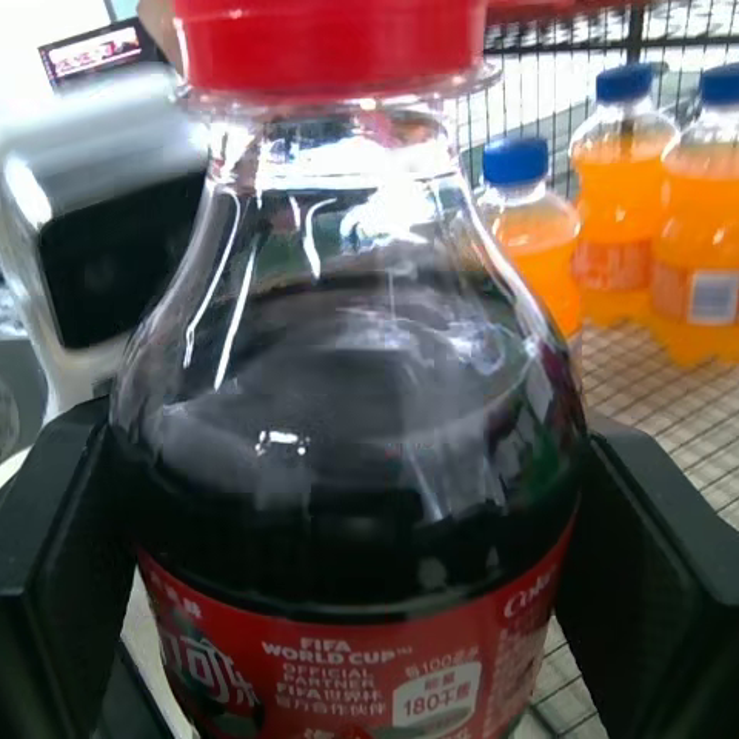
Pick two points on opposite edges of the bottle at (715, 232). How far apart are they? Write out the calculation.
Real size ≈ 15.6 cm
Endpoints: (715, 68), (715, 356)
Size in the image = 356 - 68 = 288 px
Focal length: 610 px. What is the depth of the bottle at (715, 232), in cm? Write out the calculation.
Depth = focal length · real size / size in the image = 610 · 15.6 / 288 = 33.0 cm
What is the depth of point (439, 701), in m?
0.065
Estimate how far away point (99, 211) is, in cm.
10.2
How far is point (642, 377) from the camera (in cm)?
36.2
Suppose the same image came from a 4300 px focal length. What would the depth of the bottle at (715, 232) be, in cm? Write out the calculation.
Depth = focal length · real size / size in the image = 4300 · 15.6 / 288 = 232.9 cm
